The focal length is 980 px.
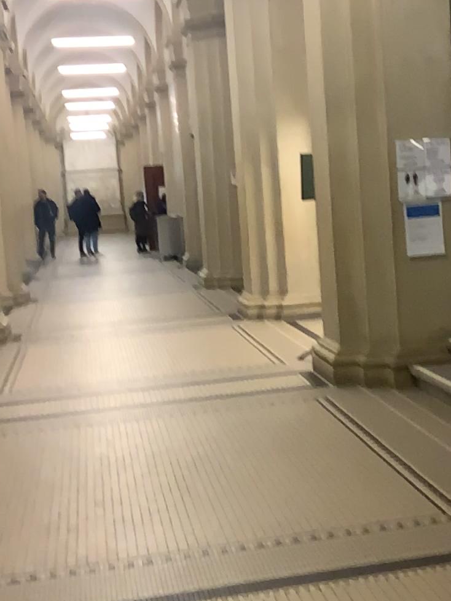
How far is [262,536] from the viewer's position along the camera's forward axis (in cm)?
431

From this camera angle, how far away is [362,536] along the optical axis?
166 inches

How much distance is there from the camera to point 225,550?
13.8ft

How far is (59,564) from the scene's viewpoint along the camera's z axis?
165 inches
